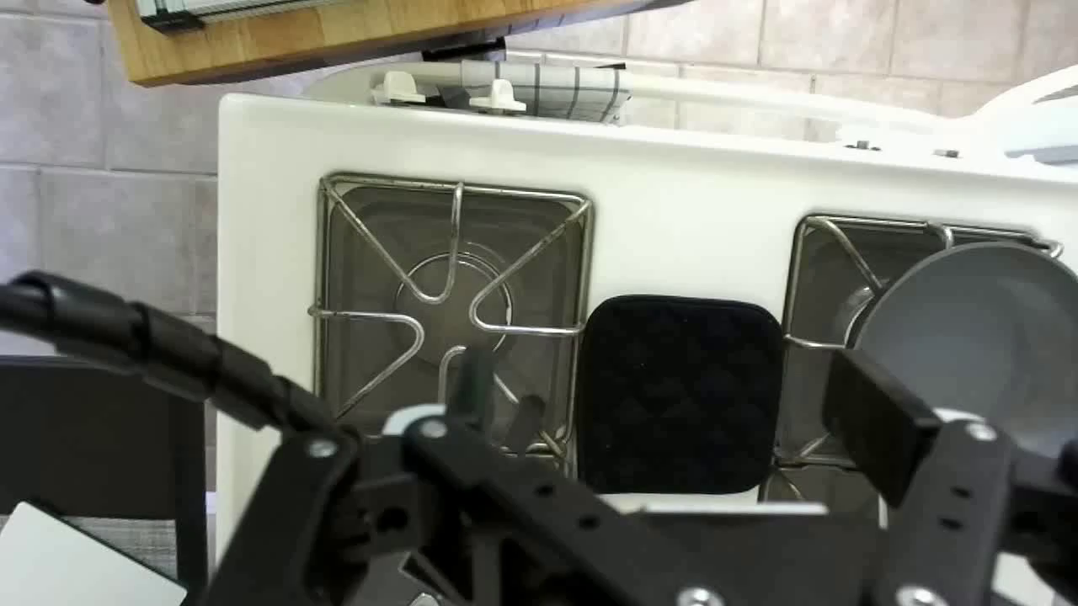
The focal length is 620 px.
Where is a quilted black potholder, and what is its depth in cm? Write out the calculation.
Position in the image: (679, 380)
Edges: (577, 390), (777, 404)
Span in pixels = √((777 − 577)² + (404 − 390)²) = 200 px
Real span ≈ 16.9 cm
Distance = focal length × real span / span in pixels = 620 × 16.9 / 200 = 52.4 cm
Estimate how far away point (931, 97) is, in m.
1.425
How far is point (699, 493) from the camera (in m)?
0.539
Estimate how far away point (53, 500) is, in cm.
67.8
